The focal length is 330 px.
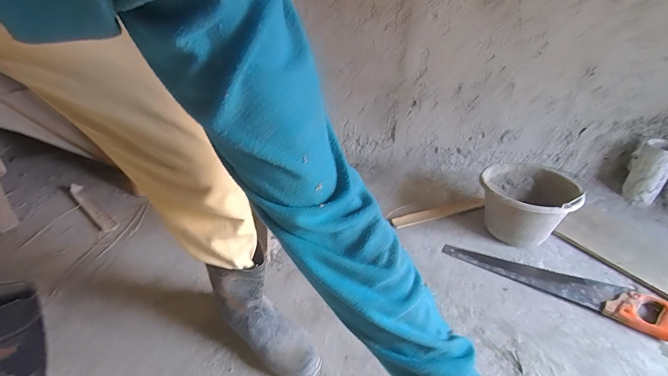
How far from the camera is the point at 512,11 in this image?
2.883 ft

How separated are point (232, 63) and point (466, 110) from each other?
1.03m

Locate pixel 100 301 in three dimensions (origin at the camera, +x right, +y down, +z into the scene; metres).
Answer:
(-0.558, 0.270, 0.797)

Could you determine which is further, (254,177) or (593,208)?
(593,208)

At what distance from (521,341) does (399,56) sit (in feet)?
2.62

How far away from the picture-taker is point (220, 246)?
48.0 centimetres

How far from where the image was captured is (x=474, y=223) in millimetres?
997

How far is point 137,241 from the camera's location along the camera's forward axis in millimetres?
924

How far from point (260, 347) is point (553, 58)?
107.2 cm

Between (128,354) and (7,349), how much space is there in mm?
308

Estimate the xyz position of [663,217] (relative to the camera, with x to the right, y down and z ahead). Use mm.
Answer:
(1001, 88, 1014)

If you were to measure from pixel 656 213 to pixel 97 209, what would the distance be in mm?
1705

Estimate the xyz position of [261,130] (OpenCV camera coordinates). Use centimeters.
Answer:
(-4.2, -3.3, 19.5)

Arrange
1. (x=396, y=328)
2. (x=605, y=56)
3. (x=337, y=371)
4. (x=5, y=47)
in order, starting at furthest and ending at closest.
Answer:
(x=605, y=56)
(x=337, y=371)
(x=5, y=47)
(x=396, y=328)

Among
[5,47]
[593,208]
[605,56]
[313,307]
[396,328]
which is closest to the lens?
[396,328]

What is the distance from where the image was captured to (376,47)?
39.22 inches

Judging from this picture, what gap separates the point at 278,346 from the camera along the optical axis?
24.87 inches

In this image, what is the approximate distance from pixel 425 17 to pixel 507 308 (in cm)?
78.0

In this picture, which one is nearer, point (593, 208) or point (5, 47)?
point (5, 47)

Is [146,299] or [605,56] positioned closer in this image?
[146,299]

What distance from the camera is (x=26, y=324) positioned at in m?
0.43

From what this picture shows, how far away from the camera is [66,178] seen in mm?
1173

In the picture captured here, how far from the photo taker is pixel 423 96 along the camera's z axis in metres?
1.06
